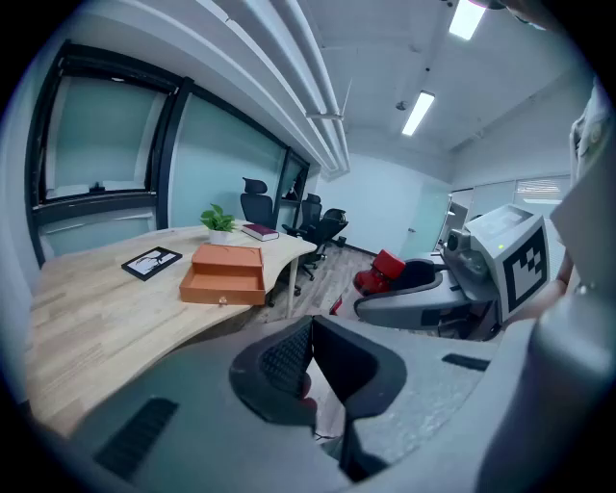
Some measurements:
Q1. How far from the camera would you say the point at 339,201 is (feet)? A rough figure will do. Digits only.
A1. 12

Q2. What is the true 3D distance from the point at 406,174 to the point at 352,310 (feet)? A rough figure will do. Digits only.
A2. 14

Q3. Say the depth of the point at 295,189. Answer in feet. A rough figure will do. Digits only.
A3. 10

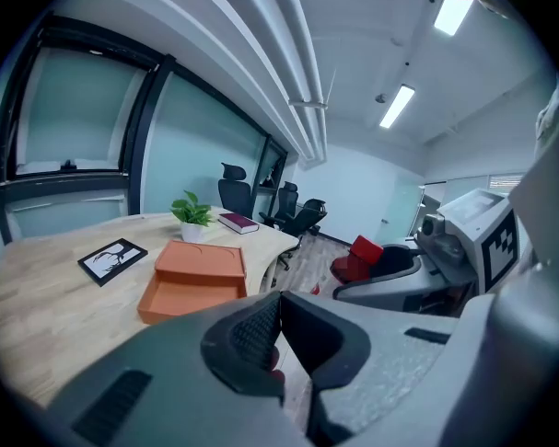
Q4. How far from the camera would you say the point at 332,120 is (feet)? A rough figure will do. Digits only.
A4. 10

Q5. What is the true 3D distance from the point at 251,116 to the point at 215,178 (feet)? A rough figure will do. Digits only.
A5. 3

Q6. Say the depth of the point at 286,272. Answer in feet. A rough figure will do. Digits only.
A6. 6

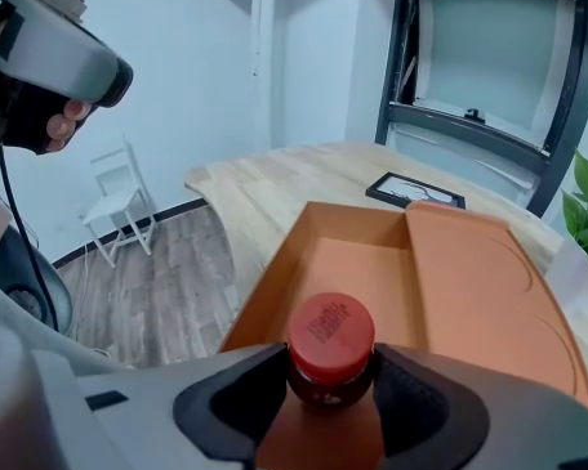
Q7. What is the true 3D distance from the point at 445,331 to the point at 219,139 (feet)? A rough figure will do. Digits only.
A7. 6

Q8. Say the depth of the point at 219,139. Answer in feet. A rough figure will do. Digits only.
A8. 5

